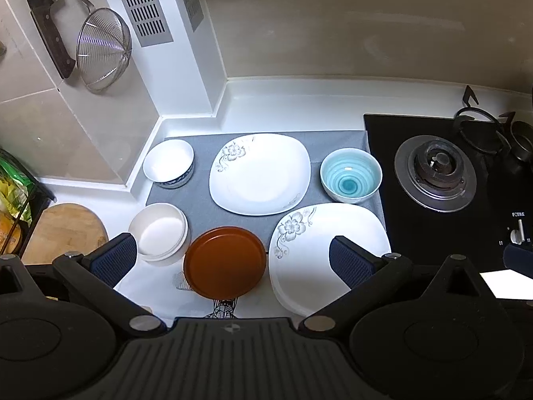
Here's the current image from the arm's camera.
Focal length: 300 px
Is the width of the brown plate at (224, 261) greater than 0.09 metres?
Yep
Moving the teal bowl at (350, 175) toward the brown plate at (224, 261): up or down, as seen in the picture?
Down
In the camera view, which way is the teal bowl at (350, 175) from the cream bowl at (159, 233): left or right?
Right
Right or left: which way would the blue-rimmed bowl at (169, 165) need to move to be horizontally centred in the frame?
Right
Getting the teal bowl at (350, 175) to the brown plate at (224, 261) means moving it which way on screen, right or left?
Left
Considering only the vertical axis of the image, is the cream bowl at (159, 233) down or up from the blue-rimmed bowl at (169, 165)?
Down
